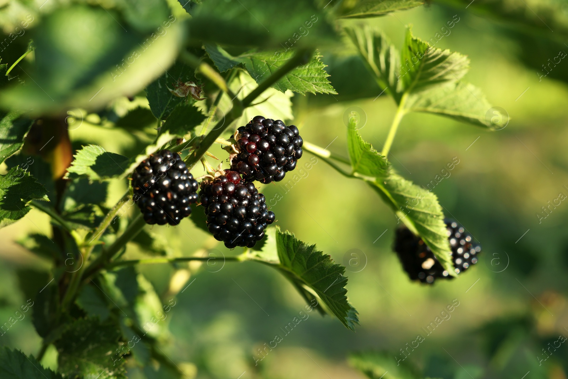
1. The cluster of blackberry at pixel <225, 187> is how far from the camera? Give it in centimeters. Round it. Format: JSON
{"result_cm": 16}
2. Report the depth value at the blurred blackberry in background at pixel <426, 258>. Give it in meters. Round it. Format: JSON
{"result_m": 0.22}
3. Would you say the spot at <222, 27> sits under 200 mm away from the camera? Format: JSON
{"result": true}
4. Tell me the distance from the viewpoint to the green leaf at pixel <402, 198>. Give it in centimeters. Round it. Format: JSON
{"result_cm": 18}
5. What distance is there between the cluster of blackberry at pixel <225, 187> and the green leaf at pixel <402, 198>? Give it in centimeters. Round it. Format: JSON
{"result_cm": 6}
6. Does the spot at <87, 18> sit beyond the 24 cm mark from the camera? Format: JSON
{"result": false}
